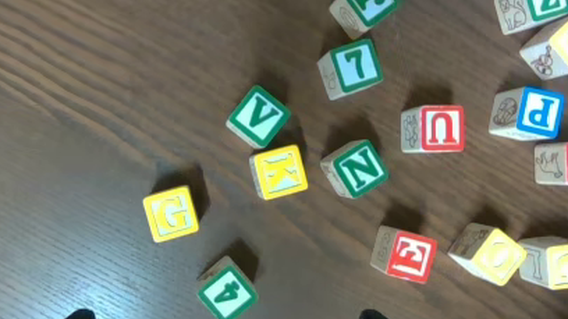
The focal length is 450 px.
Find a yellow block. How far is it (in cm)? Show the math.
Position in the image: (170, 209)
Endpoints: (164, 191), (178, 238)
Size in the image = sqrt((178 - 164)^2 + (238 - 191)^2) = 49 px
True size ≈ 3.1 cm
Depth = focal length * true size / size in the image = 450 * 3.1 / 49 = 28.5 cm
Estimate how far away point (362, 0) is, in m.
0.29
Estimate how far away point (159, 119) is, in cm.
31.9
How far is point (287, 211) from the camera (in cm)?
32.5
